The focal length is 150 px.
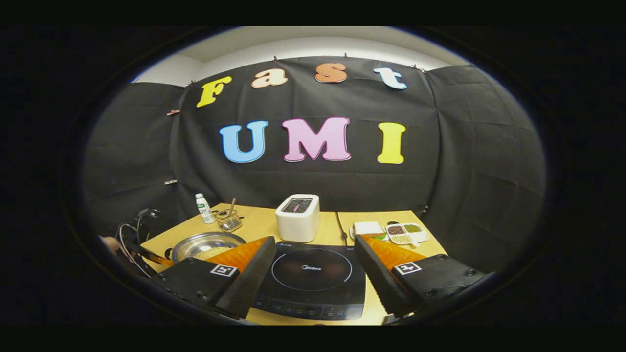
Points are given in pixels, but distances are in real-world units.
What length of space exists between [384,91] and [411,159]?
0.513 meters

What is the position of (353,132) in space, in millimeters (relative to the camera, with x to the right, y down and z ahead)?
(218, -344, 736)

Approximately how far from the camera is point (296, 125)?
30.42 inches

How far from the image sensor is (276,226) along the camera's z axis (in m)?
0.644

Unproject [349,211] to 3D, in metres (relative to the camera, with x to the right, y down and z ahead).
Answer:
(0.221, 0.162, 0.872)

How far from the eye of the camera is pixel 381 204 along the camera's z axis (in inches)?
33.03

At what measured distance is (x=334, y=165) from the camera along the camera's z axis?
80.9 centimetres

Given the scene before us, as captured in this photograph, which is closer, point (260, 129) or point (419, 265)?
point (419, 265)

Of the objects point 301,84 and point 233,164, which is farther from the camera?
point 233,164

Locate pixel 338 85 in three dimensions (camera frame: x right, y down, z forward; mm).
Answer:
(150, -690, 655)

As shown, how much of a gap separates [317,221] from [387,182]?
50.6 centimetres

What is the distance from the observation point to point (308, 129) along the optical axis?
0.770 metres

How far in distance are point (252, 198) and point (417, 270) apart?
103.1 centimetres

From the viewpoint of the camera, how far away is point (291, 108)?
0.758m

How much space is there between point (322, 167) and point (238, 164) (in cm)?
56.1

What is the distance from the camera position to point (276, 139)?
0.824 metres

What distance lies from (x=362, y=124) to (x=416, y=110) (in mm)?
443

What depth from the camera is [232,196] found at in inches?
38.34

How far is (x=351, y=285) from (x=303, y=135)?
31.61 inches

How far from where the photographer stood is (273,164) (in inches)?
34.22

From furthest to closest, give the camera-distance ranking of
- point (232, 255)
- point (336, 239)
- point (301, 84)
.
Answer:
point (301, 84), point (336, 239), point (232, 255)

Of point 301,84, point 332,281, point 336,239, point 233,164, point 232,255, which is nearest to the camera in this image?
point 232,255
